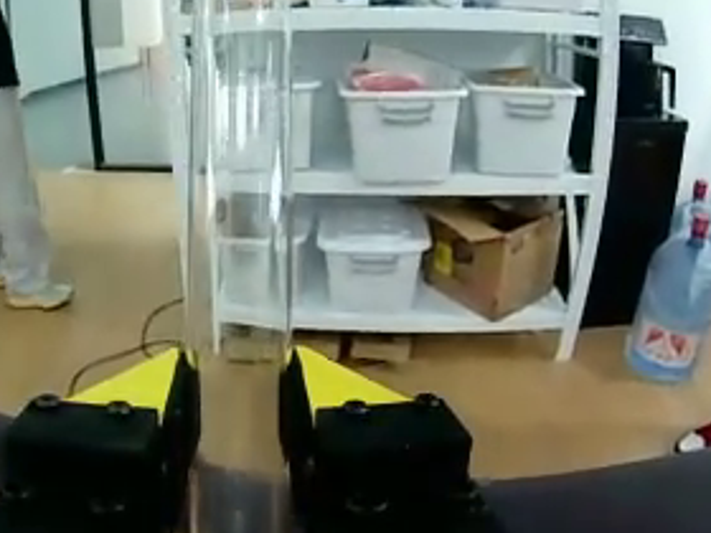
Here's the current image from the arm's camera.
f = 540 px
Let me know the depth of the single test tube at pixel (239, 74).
8cm.
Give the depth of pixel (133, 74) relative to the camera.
303cm.
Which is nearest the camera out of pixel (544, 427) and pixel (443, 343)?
Pixel (544, 427).
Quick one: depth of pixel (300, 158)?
136cm.
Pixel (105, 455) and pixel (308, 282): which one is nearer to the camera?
Pixel (105, 455).
